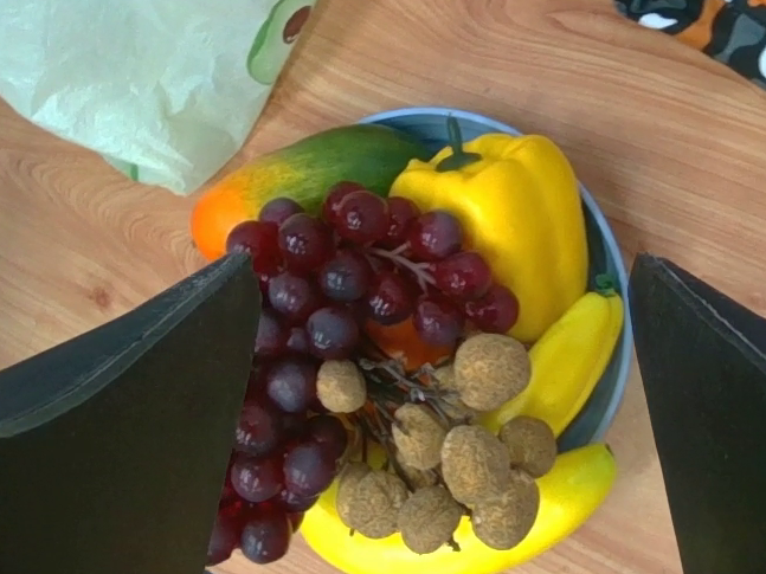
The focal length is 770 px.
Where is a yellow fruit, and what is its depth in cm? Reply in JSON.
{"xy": [496, 212], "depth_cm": 30.4}
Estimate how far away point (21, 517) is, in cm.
6.7
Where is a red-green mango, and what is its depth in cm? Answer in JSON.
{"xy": [300, 175], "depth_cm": 34.5}
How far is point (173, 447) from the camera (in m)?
0.103
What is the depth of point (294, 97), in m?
0.427
